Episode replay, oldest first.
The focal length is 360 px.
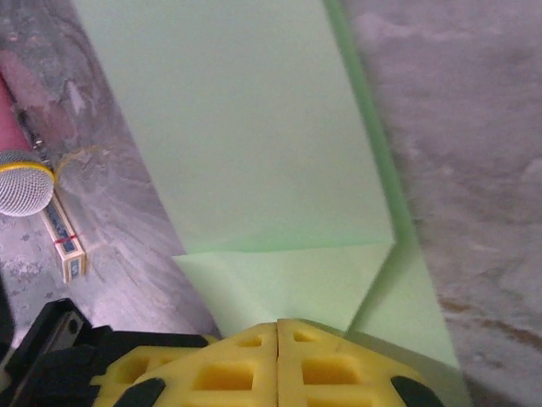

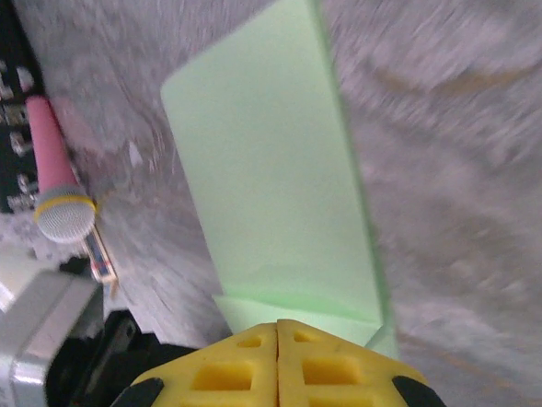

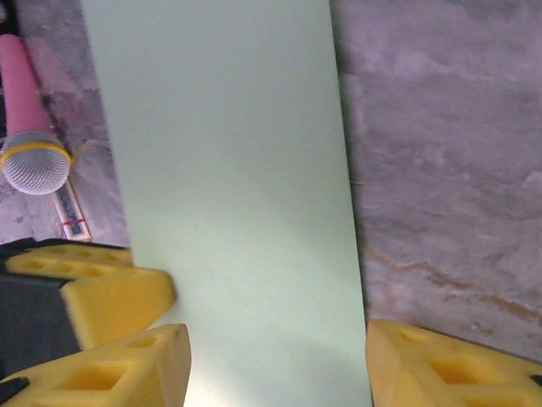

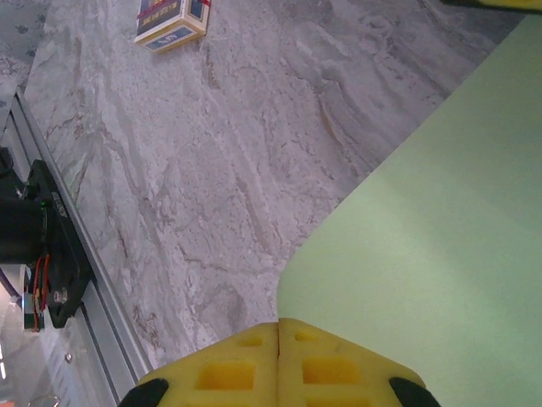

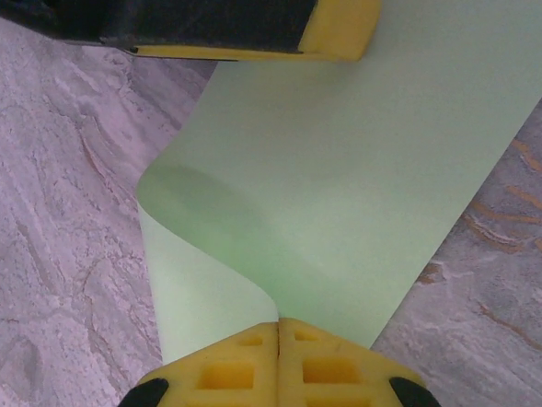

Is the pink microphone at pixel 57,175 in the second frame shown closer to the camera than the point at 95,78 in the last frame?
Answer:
no
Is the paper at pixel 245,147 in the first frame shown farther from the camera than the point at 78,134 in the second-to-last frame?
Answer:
no
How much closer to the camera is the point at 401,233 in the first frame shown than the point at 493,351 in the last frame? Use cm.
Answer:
2.2 centimeters
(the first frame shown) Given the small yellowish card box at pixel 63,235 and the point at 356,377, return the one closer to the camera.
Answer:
the point at 356,377
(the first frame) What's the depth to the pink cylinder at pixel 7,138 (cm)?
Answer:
roughly 30.5 centimeters
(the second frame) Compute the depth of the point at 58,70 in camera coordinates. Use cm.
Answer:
roughly 34.5 centimeters
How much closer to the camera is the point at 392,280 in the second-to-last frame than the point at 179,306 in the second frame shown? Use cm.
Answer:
12.0 centimeters
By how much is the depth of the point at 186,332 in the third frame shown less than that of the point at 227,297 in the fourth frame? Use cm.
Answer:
9.5 centimeters
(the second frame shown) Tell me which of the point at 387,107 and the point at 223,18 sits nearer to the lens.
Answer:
the point at 387,107
